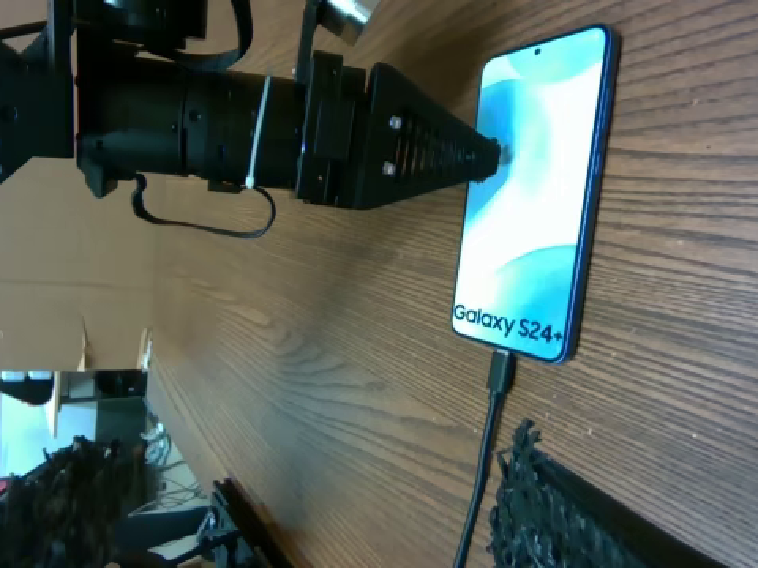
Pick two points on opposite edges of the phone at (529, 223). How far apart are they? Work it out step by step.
Actual size ~ 15.7 cm
Edge pixels: (513, 351), (553, 38)
Size in the image = sqrt((553 - 513)**2 + (351 - 38)**2) = 316 px
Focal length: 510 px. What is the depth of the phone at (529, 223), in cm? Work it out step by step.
Distance = focal length * actual size / size in the image = 510 * 15.7 / 316 = 25.3 cm
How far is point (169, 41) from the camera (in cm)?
23.7
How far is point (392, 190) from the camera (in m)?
0.25
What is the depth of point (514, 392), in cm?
27.2
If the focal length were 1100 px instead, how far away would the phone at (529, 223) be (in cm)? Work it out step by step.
Distance = focal length * actual size / size in the image = 1100 * 15.7 / 316 = 54.7 cm
